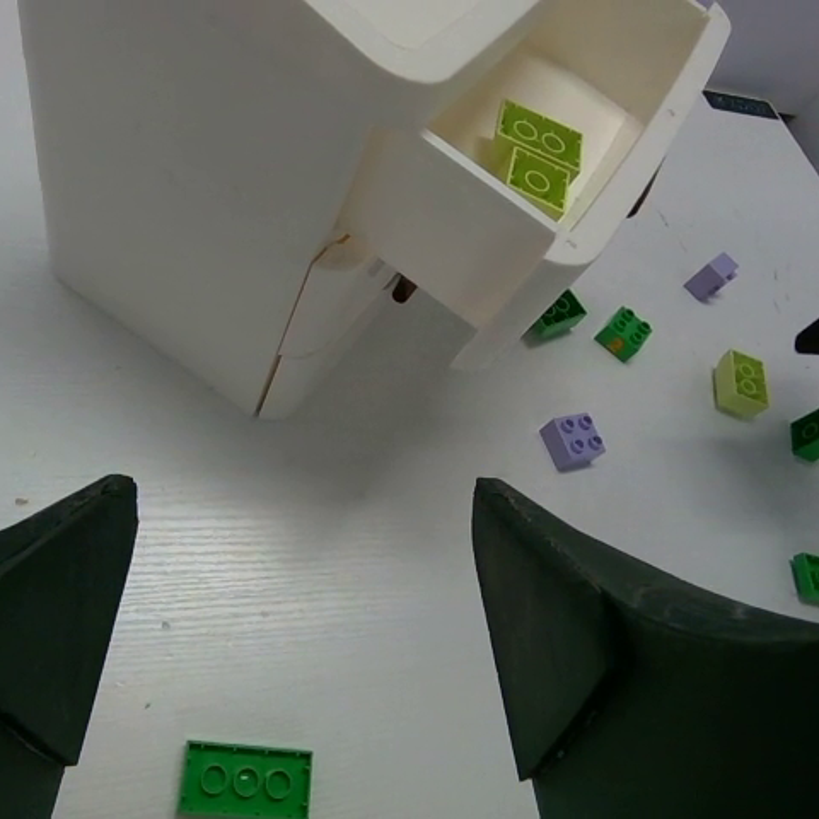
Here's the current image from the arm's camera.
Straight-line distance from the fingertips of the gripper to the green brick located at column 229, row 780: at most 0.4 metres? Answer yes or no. Yes.
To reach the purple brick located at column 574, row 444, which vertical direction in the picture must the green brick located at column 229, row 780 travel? Up.
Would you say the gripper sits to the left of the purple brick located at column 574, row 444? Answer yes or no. Yes.
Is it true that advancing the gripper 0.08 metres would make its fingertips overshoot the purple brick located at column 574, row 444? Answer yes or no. No.
